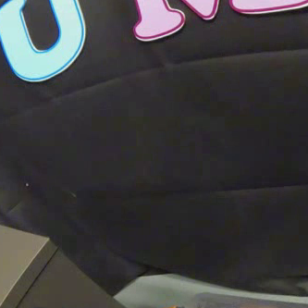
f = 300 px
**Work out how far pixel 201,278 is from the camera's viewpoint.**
approx. 0.987 meters

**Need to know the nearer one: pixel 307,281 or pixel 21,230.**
pixel 307,281

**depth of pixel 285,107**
approx. 0.527 meters

